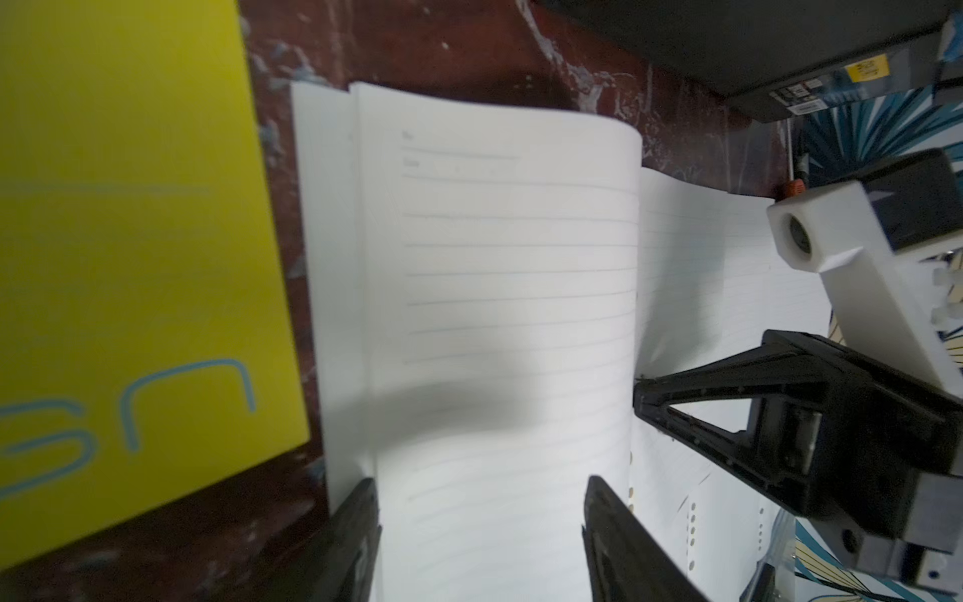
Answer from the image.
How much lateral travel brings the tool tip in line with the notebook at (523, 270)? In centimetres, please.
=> right: 1.5 centimetres
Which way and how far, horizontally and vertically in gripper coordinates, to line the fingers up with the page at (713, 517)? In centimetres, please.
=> right: 20.9 centimetres / down: 21.0 centimetres
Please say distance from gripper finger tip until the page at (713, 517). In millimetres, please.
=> approximately 321 millimetres
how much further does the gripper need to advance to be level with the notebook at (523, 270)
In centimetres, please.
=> approximately 4.9 centimetres
